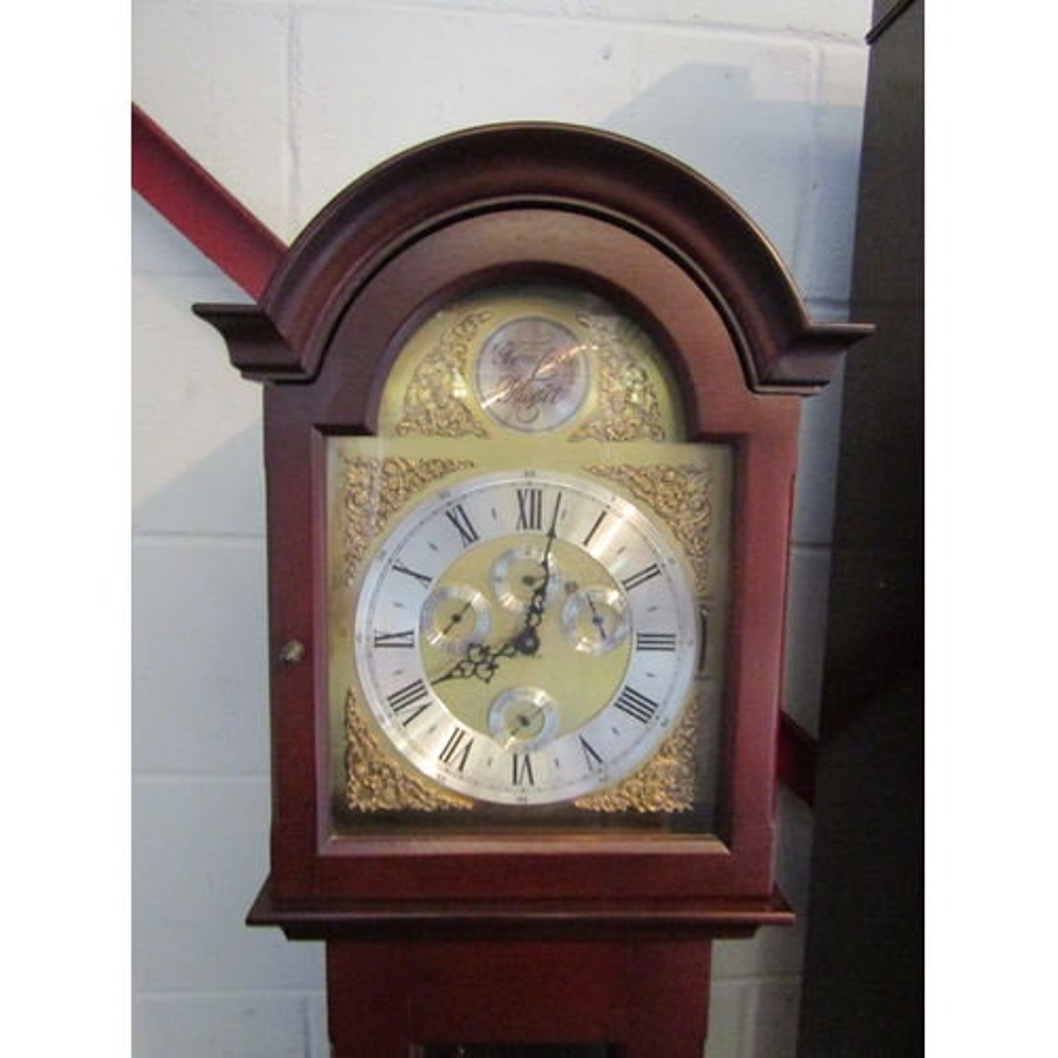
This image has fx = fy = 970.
Query: How wide is the clock dial near (534, 650), so I know how far to open the claw in inches? No need to be exact.
Result: 10in
Query: Grasp planning: width of the subsidiary dial near (523, 720) in inches? No need to be exact.
Result: 2in
Query: Please report the distance between the lens and the subsidiary dial near (523, 720). I need it in inches. No need to be exact.
Result: 28in
